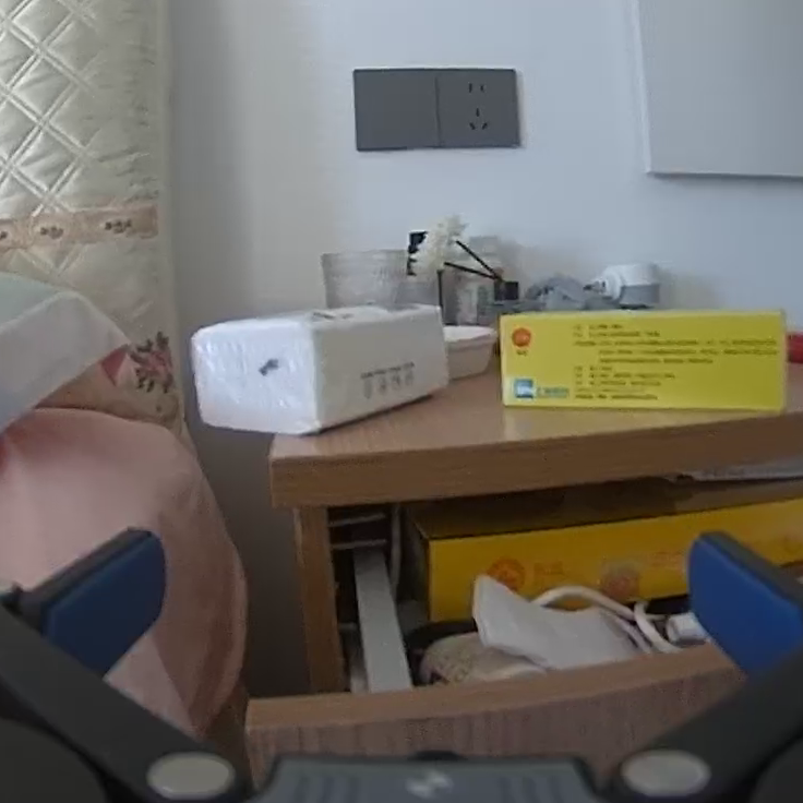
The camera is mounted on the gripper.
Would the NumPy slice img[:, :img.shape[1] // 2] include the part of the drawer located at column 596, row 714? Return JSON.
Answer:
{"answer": "no"}
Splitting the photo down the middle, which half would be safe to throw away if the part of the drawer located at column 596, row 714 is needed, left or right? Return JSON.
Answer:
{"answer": "left"}
